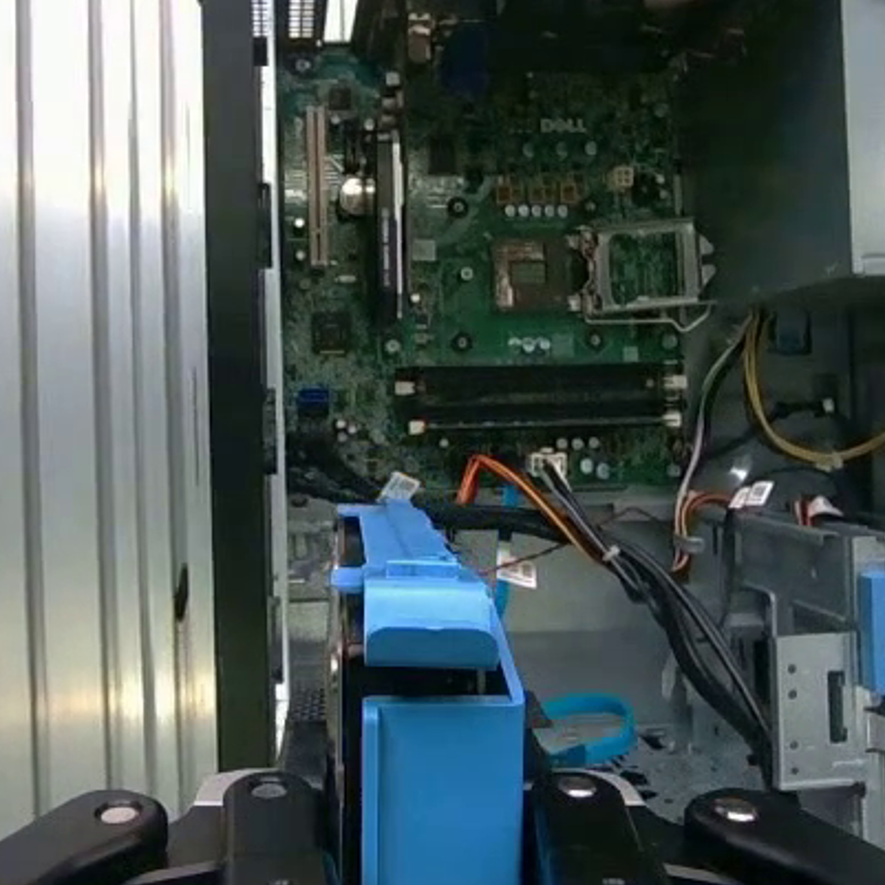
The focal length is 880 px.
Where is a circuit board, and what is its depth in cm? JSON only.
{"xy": [535, 283], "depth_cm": 48.5}
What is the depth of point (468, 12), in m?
0.430
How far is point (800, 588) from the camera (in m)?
0.383
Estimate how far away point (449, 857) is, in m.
0.108
